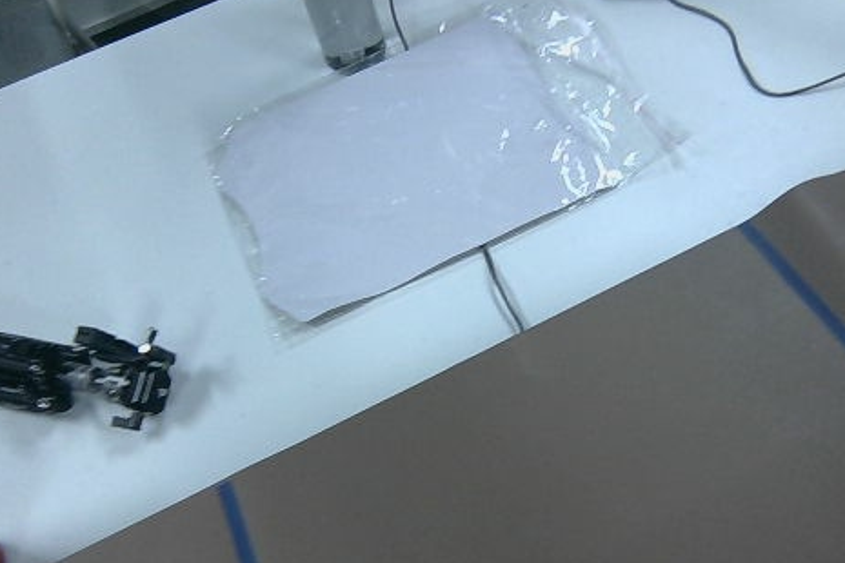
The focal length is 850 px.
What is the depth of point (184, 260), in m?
0.809
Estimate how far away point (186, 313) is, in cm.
77.3
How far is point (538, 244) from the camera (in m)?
0.767
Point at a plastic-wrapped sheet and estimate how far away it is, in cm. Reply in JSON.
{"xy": [438, 151], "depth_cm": 83.9}
